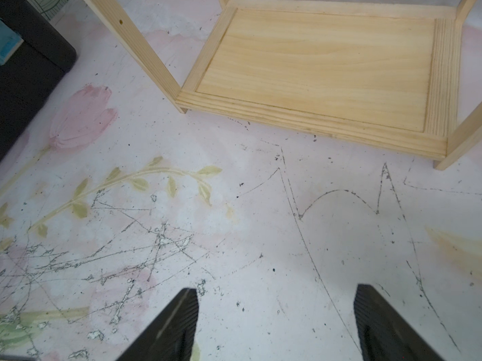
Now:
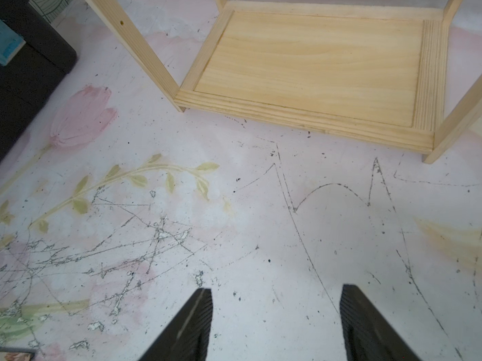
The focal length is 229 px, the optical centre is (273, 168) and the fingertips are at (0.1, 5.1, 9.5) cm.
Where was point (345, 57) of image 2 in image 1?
[353, 57]
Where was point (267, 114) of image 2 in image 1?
[271, 117]
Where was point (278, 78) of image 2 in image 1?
[283, 79]
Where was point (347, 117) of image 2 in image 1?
[355, 121]
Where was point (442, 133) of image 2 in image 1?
[456, 139]
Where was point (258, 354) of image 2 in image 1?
out of view
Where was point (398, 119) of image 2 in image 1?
[409, 123]
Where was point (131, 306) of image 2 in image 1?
[131, 315]
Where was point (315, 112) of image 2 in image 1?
[322, 115]
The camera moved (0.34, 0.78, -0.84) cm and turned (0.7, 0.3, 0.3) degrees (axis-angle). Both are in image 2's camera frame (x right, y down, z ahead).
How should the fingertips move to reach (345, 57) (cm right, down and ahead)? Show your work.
Match in image 1: (353, 57)
Lens distortion: small
Without the rotation = (353, 57) rotated by (-0.7, -0.3, -0.3) degrees = (351, 60)
Parallax in x = 351 - 345 = 6 px, too small to triangulate
Depth: about 27.0 cm
Right of the camera: about 8.5 cm
Down from the camera: about -12.2 cm
From the fingertips = (right, down, depth) - fingertips = (8.5, -12.2, 27.0) - (0.1, 5.1, 9.5) = (8.4, -17.3, 17.5) cm
Between the fingers? no
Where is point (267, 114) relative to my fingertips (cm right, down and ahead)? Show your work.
Match in image 1: (271, 117)
Lens distortion: small
Without the rotation = (271, 117) rotated by (-0.7, -0.3, -0.3) degrees = (270, 120)
Parallax in y = 120 - 114 = 6 px, too small to triangulate
Depth: about 25.5 cm
Right of the camera: about -0.7 cm
Down from the camera: about -5.6 cm
From the fingertips = (right, down, depth) - fingertips = (-0.7, -5.6, 25.5) - (0.1, 5.1, 9.5) = (-0.8, -10.7, 16.0) cm
Between the fingers? no
